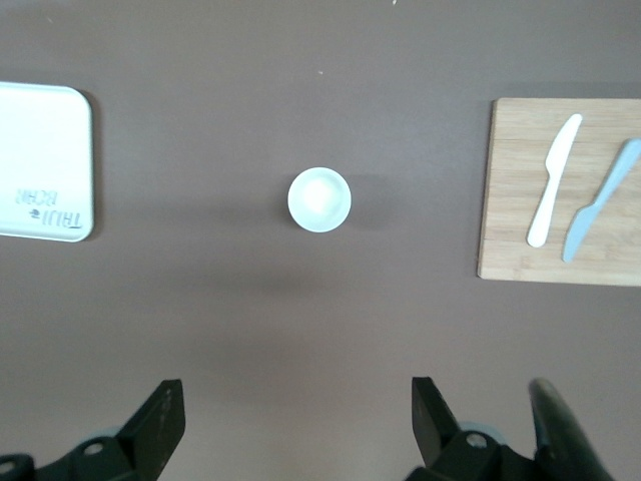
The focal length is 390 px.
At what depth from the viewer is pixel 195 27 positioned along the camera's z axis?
1.698 ft

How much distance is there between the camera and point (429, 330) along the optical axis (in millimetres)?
560

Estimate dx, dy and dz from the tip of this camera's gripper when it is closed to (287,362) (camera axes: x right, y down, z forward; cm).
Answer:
(-4.2, 12.2, 42.3)

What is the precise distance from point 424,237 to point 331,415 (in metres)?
0.306

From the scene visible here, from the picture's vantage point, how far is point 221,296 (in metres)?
0.578

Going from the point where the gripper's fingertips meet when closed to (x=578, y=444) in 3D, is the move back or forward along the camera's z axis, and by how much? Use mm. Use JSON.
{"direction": "back", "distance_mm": 69}

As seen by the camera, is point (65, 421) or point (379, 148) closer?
point (379, 148)

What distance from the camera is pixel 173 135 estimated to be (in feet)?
1.788

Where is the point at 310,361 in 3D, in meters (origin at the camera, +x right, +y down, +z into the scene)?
(-0.018, 0.179, 0.583)

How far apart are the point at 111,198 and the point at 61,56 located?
20.6 cm

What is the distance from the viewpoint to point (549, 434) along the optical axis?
9.9 centimetres

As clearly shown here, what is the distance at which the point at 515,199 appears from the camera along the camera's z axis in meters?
0.507

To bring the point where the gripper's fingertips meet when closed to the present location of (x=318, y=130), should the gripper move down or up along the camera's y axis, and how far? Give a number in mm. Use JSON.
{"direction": "up", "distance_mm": 212}

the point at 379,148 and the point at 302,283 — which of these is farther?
the point at 302,283

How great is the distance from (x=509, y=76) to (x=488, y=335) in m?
0.352

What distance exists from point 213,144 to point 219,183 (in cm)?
5.5

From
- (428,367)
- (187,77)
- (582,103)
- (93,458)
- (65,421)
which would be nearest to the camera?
(93,458)

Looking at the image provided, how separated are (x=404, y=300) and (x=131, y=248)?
0.410 metres

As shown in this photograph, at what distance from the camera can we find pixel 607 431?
1.846 ft

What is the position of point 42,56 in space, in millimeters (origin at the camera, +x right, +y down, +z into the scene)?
(-394, -261, 540)

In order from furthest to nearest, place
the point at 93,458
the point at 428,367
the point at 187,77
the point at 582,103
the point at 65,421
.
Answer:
the point at 65,421 → the point at 428,367 → the point at 187,77 → the point at 582,103 → the point at 93,458

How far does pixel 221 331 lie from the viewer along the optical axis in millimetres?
587

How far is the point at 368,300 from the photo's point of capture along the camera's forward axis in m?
0.561

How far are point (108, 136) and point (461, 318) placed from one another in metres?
0.569

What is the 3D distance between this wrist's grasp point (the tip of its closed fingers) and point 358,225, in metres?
0.395

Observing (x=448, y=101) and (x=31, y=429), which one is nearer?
(x=448, y=101)

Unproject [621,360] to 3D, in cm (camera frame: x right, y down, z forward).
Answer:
(42.3, 16.7, 54.4)
